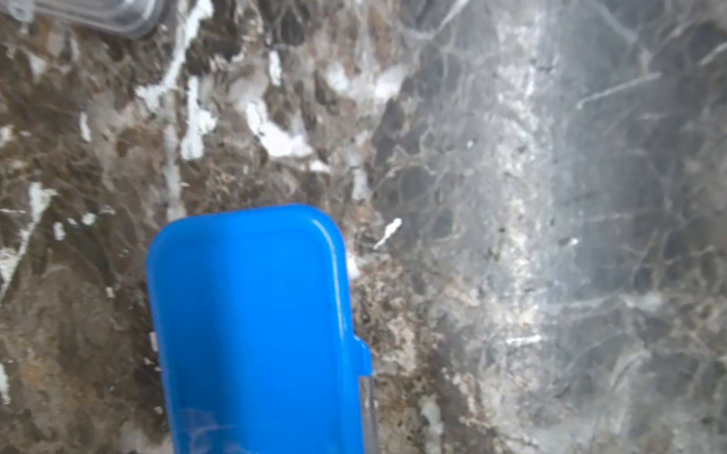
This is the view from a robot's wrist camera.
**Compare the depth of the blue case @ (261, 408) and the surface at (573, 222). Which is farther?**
I think the surface at (573, 222).

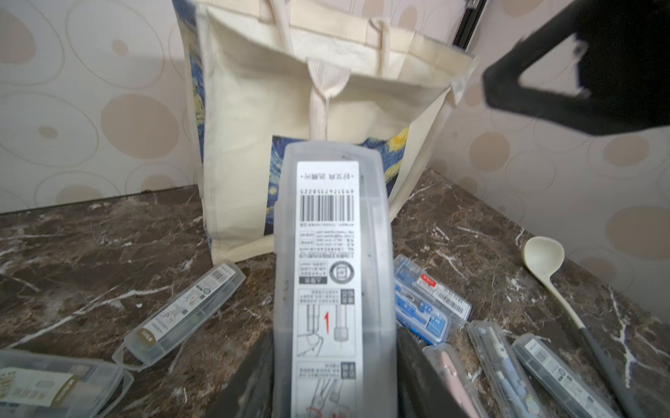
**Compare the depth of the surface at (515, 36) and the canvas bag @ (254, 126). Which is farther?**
I think the surface at (515, 36).

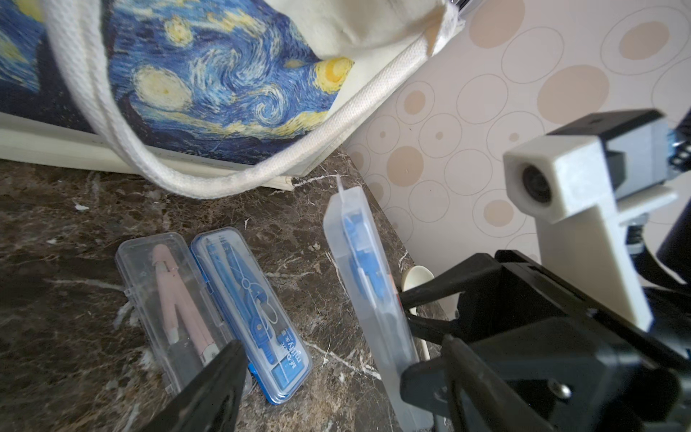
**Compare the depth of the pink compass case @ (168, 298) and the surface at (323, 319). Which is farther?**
I think the surface at (323, 319).

